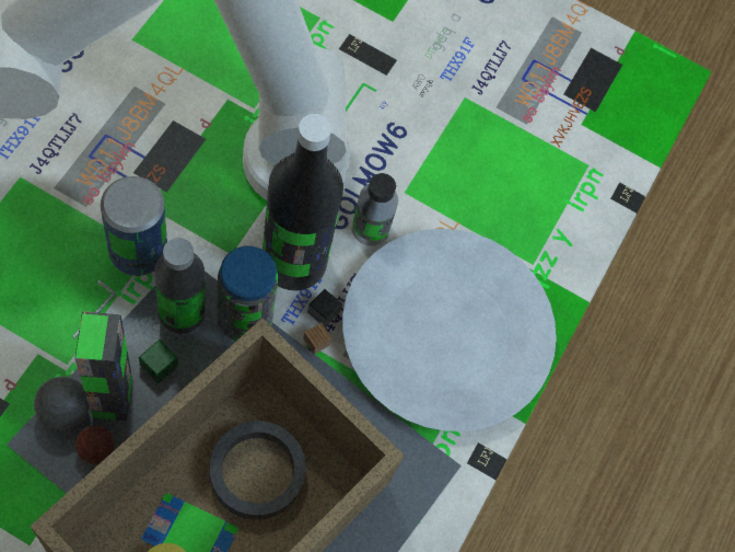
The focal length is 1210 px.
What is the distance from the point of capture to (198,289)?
1256mm

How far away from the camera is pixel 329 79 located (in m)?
1.31

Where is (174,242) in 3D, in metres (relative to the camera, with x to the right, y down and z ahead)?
(-0.192, -0.033, 1.210)

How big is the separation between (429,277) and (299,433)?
24.1 cm

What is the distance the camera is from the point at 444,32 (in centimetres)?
154.9

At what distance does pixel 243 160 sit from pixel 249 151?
24mm

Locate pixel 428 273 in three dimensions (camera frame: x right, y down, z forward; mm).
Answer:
(70, -3, 1406)

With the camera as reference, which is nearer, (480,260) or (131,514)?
(131,514)

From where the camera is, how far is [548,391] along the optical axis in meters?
2.36

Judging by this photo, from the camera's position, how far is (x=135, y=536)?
1.25 metres

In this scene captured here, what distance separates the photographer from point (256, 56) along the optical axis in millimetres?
1178

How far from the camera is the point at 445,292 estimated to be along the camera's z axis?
1400 millimetres

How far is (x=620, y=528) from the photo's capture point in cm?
226.8

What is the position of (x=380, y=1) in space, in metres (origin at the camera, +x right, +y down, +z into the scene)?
(0.016, -0.351, 1.556)

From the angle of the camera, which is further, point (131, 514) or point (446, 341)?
point (446, 341)

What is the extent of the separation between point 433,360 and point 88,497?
415 mm

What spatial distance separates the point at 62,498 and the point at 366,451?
30.2 cm

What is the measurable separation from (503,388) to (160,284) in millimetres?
399

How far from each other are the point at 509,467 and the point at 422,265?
3.215 ft

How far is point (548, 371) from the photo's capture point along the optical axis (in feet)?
4.46
